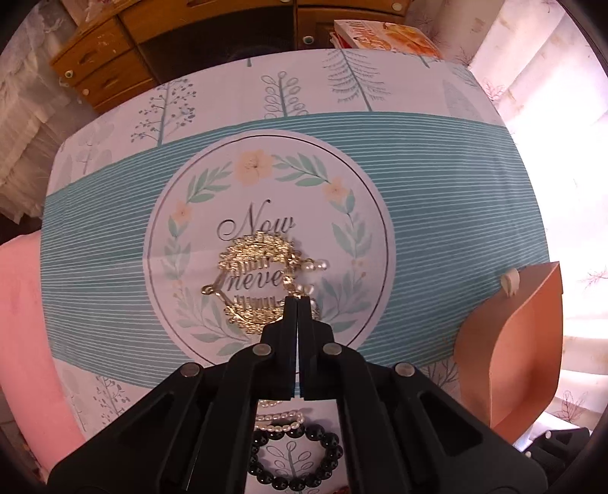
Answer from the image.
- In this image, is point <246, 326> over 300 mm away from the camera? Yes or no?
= no
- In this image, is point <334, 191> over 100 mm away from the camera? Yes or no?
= yes
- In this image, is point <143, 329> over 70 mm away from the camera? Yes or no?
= yes
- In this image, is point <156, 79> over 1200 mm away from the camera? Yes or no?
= no
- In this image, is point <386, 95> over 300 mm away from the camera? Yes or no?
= no
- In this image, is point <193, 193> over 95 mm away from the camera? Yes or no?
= yes
